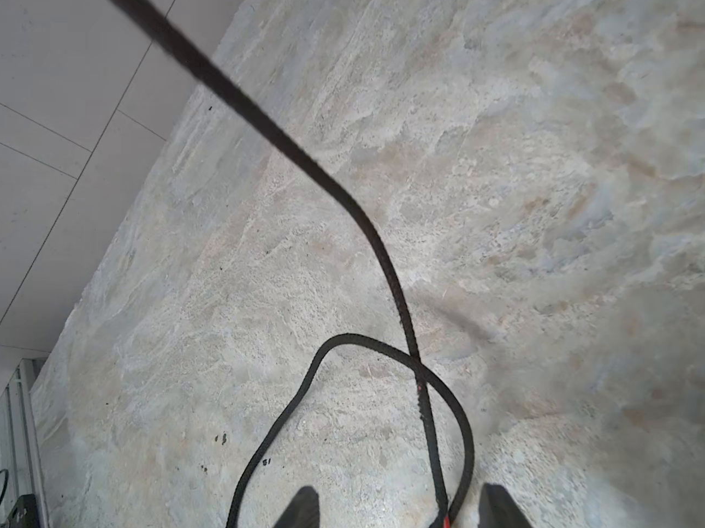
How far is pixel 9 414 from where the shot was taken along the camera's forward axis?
531 millimetres

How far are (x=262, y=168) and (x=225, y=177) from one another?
56 millimetres

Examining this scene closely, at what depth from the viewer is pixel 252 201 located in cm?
34.3

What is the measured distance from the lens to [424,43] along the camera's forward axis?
0.271 metres

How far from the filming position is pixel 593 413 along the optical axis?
0.134 m

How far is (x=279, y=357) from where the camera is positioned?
258mm

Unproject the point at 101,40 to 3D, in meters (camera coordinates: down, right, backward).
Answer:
(-0.242, -0.288, -0.497)

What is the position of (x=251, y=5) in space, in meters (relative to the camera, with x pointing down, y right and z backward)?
(-0.283, -0.114, -0.480)

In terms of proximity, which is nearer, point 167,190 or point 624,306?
point 624,306

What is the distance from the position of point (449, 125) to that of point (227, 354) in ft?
0.733

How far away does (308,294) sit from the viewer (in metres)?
0.261

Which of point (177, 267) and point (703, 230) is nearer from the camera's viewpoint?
point (703, 230)

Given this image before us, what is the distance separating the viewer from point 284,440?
231 millimetres

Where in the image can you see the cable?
[387,261]

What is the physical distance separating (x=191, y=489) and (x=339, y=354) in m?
0.153

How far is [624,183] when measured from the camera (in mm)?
156

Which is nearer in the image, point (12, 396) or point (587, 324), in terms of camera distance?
point (587, 324)

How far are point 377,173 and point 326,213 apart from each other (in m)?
0.047
